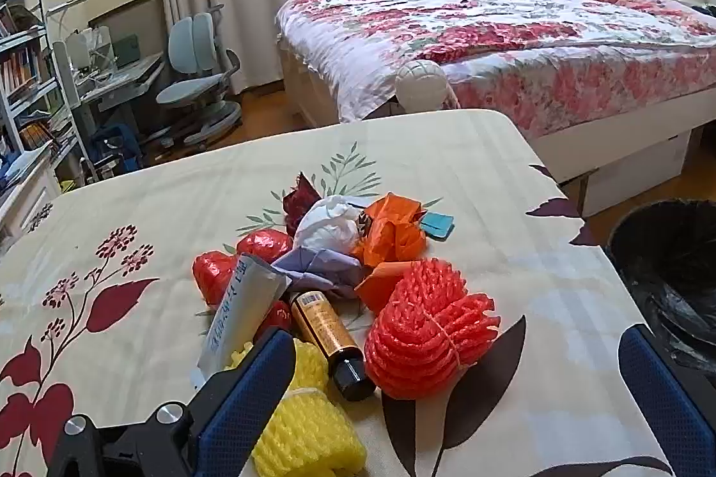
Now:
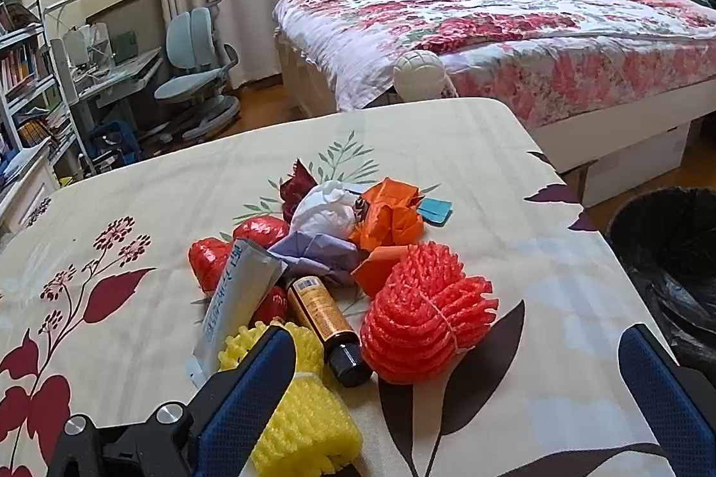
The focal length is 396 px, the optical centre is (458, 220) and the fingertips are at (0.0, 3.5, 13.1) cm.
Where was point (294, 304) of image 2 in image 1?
[298, 319]
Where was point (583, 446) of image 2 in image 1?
[583, 459]
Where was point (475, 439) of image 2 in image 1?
[476, 453]
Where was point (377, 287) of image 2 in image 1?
[381, 304]
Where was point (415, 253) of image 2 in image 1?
[418, 270]
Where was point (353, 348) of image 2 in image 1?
[357, 363]
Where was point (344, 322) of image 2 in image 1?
[347, 337]
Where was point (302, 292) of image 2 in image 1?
[306, 306]
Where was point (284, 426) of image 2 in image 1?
[290, 441]
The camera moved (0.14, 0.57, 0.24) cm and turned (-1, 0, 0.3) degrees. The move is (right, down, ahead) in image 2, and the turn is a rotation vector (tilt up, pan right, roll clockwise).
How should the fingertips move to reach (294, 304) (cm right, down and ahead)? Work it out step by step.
Same point in image 1: (298, 319)
Lens distortion: too large to triangulate
Depth ≈ 20.4 cm
Right of the camera ≈ -9.1 cm
Down from the camera ≈ 4.7 cm
Offset = (right, down, depth) - fingertips = (-9.1, 4.7, 20.4) - (0.0, 3.5, 13.1) = (-9.1, 1.2, 7.3) cm
Would closing now pinch that exact spot? no
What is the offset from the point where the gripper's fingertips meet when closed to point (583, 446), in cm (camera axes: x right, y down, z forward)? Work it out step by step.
Same point in image 1: (583, 459)
Lens distortion: too large to triangulate
Depth ≈ 15.9 cm
Right of the camera ≈ 6.0 cm
Down from the camera ≈ 10.7 cm
Offset = (right, down, depth) - fingertips = (6.0, 10.7, 15.9) - (0.0, 3.5, 13.1) = (6.0, 7.2, 2.8) cm
Would closing now pinch that exact spot? no
